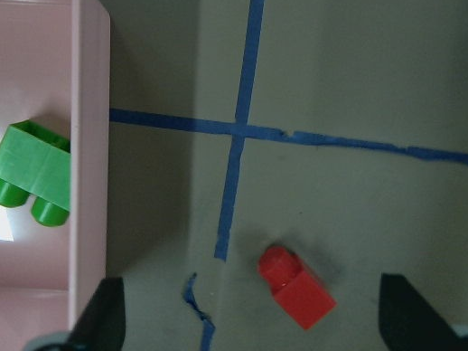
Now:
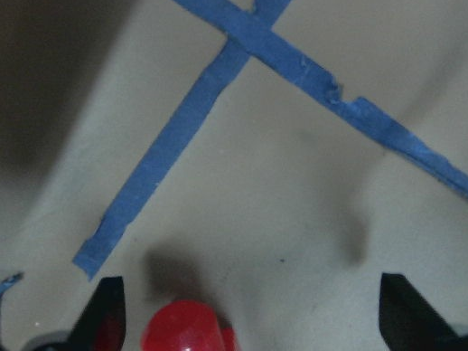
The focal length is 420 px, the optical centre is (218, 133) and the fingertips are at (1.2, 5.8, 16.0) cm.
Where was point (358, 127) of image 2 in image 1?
[301, 143]
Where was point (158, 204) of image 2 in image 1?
[237, 214]
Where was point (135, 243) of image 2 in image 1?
[236, 235]
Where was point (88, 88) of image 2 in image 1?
[189, 180]
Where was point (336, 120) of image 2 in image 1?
[290, 145]
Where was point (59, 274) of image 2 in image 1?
[211, 265]
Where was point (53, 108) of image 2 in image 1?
[178, 195]
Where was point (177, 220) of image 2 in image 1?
[248, 217]
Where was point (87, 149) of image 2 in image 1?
[199, 205]
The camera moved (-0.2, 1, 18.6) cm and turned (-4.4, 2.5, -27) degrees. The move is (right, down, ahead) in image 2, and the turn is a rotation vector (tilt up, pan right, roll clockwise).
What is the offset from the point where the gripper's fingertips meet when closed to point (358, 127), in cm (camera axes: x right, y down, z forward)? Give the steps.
Same point in image 1: (301, 143)
Lens distortion: small
Without the rotation = (301, 143) rotated by (4.4, -2.5, 27) degrees = (277, 144)
Parallax in x = 277 - 358 = -81 px
Pixels from centre = 277 - 218 = 59 px
Depth = (focal length × move right - pixels from centre × move ahead) / parallax = (420 × (-0.2) - 59 × 18.6) / (-81) = (-84 - 1097.4) / (-81) = -1181.4 / (-81) = 14.6 cm
Right of the camera = (x - centre x) × depth / focal length = (358 - 218) × 14.6 / 420 = 4.9 cm
Down from the camera = (y - centre y) × depth / focal length = (127 - 133) × 14.6 / 420 = -0.2 cm
Offset = (right, down, depth) - fingertips = (4.9, -0.2, 14.6) - (1.2, 5.8, 16.0) = (3.7, -6.0, -1.4) cm
Between the fingers? no
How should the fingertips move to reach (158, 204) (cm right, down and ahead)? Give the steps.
Same point in image 1: (237, 214)
Lens distortion: small
Without the rotation = (237, 214) rotated by (4.4, -2.5, 27) degrees = (188, 178)
Parallax in x = 188 - 158 = 30 px
Pixels from centre = 188 - 218 = -30 px
Depth = (focal length × move right - pixels from centre × move ahead) / parallax = (420 × (-0.2) - (-30) × 18.6) / 30 = (-84 - (-558)) / 30 = 474 / 30 = 15.8 cm
Right of the camera = (x - centre x) × depth / focal length = (158 - 218) × 15.8 / 420 = -2.3 cm
Down from the camera = (y - centre y) × depth / focal length = (204 - 133) × 15.8 / 420 = 2.7 cm
Offset = (right, down, depth) - fingertips = (-2.3, 2.7, 15.8) - (1.2, 5.8, 16.0) = (-3.5, -3.1, -0.2) cm
Between the fingers? no
